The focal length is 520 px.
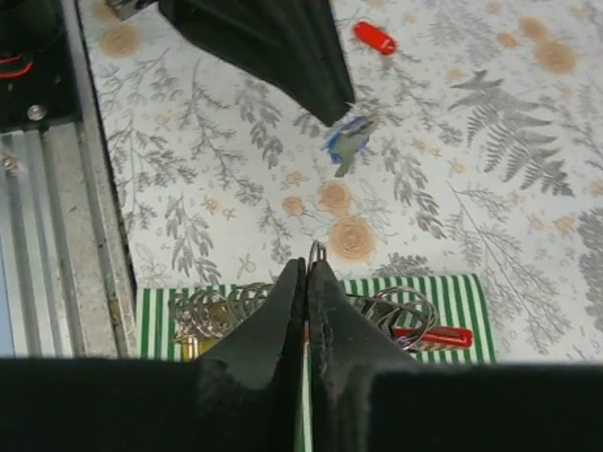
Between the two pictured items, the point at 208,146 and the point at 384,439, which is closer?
the point at 384,439

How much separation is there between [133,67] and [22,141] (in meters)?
0.118

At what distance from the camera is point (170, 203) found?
1.440 feet

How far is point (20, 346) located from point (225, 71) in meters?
0.292

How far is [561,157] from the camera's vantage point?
497 mm

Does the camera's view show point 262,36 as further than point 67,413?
Yes

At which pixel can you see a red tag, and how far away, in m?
(376, 36), 0.514 m

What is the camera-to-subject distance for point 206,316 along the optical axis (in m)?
0.404

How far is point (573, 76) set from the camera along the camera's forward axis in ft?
1.749

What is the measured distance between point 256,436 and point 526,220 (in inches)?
18.49

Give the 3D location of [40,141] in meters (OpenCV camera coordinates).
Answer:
(-0.227, -0.074, 0.445)

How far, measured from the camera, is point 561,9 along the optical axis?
22.22 inches

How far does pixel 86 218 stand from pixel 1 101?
132 millimetres

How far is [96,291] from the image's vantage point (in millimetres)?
409

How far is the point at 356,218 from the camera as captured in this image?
1.483ft

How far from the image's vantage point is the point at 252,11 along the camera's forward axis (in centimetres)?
19.1

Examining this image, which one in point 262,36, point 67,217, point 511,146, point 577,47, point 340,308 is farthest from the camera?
point 577,47

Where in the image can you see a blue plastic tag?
(347, 139)

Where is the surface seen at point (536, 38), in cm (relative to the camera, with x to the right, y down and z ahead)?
(25.7, -20.5, 54.5)
